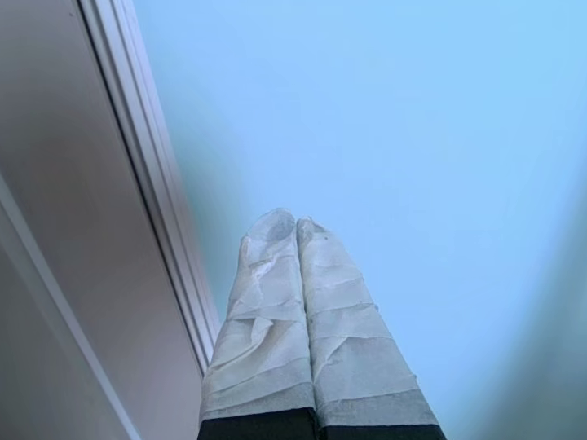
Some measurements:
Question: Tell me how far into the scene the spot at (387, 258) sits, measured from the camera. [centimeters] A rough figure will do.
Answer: 32 cm

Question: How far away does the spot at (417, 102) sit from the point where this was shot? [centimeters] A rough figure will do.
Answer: 27 cm

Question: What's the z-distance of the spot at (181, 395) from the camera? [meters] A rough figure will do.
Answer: 0.33 m

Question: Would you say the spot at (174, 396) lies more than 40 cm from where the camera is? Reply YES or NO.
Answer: NO

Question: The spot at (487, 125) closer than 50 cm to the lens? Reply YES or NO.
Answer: YES

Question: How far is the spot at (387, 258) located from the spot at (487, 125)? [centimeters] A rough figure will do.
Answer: 9 cm

